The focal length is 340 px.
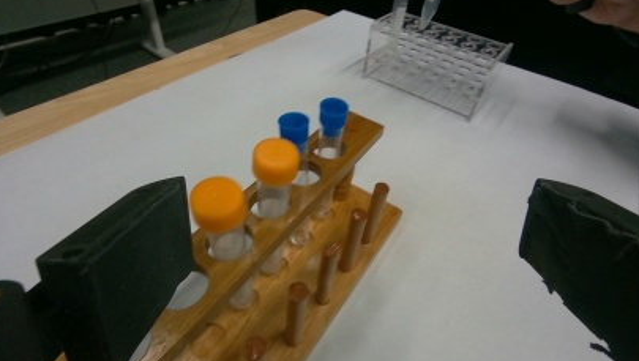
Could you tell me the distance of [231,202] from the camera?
0.433 feet

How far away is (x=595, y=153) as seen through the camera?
1.248 feet

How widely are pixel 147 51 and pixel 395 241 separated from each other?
1861 mm

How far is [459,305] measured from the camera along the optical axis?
24.2cm

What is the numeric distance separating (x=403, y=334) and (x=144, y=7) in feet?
5.966

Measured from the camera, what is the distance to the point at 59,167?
12.15 inches

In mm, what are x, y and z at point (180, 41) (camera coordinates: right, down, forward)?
(-746, -748, 1840)

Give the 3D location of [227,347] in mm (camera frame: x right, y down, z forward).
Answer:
(-52, 96, 197)

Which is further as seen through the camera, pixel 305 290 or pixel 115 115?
pixel 115 115

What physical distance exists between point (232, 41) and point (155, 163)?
32.2cm

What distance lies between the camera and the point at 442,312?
0.237m

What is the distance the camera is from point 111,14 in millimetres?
1874

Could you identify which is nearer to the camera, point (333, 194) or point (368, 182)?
point (333, 194)

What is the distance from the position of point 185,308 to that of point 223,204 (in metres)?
0.049

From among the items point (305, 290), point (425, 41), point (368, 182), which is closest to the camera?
point (305, 290)

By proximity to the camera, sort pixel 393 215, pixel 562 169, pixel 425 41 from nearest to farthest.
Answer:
pixel 393 215 < pixel 562 169 < pixel 425 41

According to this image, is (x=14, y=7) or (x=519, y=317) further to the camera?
(x=14, y=7)

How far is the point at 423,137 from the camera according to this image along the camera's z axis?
38.1 centimetres

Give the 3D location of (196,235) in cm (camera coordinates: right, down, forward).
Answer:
(-6.0, 2.7, 16.7)

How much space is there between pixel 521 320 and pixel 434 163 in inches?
6.46

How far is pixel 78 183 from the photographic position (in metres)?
0.297

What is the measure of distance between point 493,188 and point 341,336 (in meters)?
0.210

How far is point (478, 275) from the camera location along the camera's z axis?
0.853 feet
